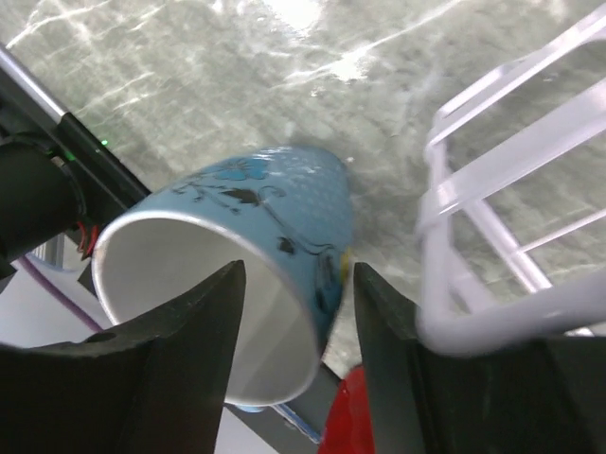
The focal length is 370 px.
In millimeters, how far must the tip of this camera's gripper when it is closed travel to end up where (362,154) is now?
71

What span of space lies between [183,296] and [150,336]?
29 millimetres

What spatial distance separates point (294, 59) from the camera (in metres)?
0.17

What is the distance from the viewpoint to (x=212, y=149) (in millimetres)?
209

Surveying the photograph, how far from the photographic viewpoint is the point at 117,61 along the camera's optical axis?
20.0 cm

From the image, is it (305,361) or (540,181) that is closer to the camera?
(305,361)

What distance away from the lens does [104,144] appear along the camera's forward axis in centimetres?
23.2

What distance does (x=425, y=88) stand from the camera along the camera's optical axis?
0.16m

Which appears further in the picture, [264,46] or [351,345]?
[351,345]

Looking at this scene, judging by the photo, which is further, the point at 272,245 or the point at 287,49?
the point at 287,49

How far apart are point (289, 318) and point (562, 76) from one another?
5.73 inches

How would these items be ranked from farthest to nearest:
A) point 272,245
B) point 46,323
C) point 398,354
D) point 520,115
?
point 46,323 > point 520,115 > point 272,245 > point 398,354

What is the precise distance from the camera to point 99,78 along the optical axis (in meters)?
0.21

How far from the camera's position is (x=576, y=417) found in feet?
0.10

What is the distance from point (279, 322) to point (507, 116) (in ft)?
0.43

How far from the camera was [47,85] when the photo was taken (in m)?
0.22

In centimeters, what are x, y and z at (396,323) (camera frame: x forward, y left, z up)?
(8.4, -1.9, -2.2)

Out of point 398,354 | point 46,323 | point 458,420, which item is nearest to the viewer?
point 458,420

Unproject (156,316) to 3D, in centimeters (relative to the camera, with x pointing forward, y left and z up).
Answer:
(9.0, 3.7, -2.2)

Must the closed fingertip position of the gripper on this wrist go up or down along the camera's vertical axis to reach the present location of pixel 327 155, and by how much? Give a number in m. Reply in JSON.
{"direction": "up", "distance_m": 0.052}

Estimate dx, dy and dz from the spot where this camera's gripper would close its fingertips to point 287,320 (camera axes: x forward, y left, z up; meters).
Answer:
(0.008, 0.004, -0.022)

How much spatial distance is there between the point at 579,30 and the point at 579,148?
0.05m

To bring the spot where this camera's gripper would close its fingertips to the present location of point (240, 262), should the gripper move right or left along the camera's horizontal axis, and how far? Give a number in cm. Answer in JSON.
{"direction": "left", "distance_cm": 2.2}

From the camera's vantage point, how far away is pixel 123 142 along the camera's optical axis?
0.743ft

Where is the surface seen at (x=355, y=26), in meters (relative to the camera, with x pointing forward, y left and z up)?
(0.157, -0.019, 0.084)

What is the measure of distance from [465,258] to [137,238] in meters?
0.16

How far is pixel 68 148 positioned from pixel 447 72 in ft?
0.74
